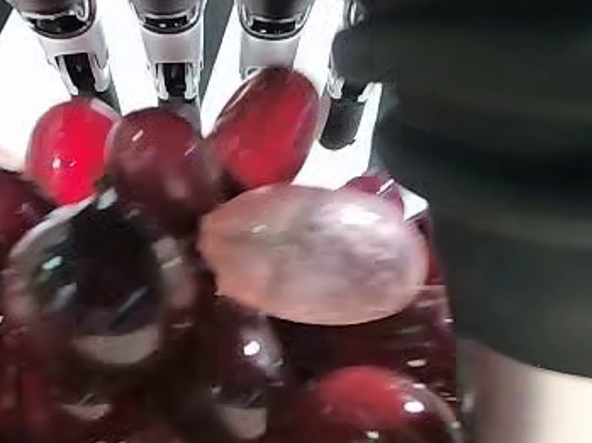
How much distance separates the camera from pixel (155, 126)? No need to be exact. 3 inches.
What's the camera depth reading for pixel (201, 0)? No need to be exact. 5 inches.
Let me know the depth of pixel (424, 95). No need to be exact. 2 inches.
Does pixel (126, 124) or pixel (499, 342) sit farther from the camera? Pixel (126, 124).
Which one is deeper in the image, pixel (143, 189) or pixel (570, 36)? Pixel (143, 189).
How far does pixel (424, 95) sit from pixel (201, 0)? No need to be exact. 3 inches.
